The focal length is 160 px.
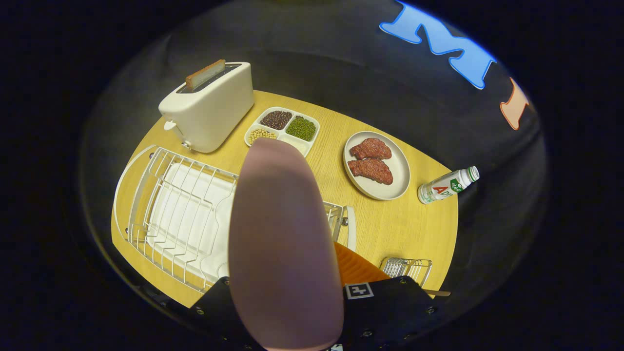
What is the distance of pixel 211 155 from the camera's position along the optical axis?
0.31 m

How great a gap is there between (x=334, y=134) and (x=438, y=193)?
337 millimetres

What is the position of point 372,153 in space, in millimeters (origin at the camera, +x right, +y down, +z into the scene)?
(141, -83, 390)

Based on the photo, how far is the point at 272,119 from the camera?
0.38m

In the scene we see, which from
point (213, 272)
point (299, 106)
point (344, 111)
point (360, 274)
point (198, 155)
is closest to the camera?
point (360, 274)

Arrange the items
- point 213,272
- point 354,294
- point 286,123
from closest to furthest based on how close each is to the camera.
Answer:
point 354,294 → point 213,272 → point 286,123

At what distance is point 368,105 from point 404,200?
361 millimetres

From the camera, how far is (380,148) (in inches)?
15.82

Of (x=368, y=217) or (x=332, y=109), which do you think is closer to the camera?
(x=368, y=217)

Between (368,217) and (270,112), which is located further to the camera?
(270,112)

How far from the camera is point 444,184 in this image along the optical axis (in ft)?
1.02

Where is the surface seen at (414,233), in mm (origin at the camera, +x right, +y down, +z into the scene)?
(255, 157, 346)

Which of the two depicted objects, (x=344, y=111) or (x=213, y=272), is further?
(x=344, y=111)

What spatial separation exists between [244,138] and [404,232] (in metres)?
0.47

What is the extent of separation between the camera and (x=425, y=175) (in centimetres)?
43.9

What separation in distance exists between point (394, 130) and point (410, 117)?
0.295ft

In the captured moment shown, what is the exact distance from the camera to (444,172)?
0.48 meters

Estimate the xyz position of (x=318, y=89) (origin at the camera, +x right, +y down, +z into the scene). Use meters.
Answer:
(0.004, -0.346, 0.439)

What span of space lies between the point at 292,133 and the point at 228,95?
0.19 meters

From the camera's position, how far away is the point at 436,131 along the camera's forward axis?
44.8 centimetres

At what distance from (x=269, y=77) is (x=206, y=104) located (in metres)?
0.32

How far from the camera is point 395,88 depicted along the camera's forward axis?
36.3 centimetres

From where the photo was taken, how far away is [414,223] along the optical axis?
0.36 m
